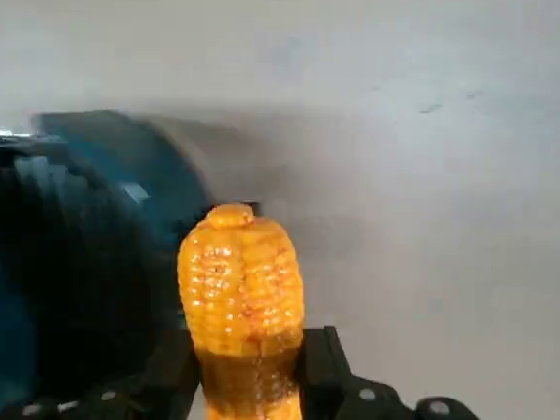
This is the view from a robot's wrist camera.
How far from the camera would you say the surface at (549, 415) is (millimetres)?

I'd say 373 millimetres.

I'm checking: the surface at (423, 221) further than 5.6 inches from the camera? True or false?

True

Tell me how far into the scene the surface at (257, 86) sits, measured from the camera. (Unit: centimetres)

31.6 centimetres, roughly.

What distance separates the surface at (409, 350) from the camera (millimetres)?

Maybe 367 millimetres.

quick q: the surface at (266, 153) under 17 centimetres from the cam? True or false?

False

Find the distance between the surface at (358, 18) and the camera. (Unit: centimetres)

29.8 centimetres or so.

